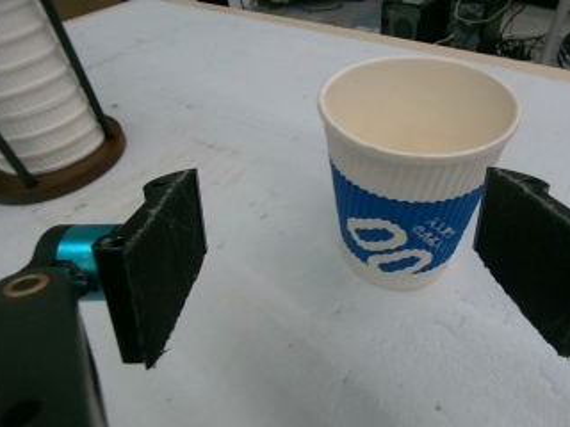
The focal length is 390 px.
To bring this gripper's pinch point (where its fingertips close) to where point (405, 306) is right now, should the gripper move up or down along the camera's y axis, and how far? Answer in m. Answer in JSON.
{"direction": "down", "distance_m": 0.039}

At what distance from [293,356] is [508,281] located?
0.108 metres

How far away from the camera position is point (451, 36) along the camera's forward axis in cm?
154.9

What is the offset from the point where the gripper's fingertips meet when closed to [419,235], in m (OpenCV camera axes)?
(0.038, 0.003, 0.042)

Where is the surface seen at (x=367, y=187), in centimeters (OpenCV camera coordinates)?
(3.1, -1.0, 14.3)

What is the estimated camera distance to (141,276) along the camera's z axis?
7.5 cm

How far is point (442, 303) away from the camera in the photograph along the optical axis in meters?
0.182

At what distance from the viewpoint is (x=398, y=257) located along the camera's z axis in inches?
6.58

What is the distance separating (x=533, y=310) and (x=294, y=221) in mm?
161

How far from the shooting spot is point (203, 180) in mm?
273

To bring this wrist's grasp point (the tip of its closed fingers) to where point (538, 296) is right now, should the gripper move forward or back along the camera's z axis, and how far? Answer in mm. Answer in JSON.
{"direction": "back", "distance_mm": 33}

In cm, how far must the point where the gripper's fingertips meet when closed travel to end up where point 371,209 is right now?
4.4

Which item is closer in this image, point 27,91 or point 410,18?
point 27,91

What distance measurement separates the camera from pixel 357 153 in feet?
0.440

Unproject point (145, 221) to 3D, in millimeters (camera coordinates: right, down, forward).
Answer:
(-28, 2, 79)

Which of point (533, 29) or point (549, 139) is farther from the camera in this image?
point (533, 29)

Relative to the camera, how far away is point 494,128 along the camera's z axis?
151mm

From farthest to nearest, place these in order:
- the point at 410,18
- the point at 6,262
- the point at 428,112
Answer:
the point at 410,18 → the point at 6,262 → the point at 428,112

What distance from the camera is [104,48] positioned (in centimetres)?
48.9

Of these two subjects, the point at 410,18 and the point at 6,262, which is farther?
the point at 410,18

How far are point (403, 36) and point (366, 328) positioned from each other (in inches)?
62.14

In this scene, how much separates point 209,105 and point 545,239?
1.052 ft

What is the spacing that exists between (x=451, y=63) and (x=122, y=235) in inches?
6.20

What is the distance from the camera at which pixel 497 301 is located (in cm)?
17.9

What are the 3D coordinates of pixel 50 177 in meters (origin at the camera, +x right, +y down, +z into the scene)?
(-0.161, -0.025, 0.277)

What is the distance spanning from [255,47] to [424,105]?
31.6 centimetres

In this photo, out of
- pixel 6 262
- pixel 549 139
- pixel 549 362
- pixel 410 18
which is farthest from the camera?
pixel 410 18
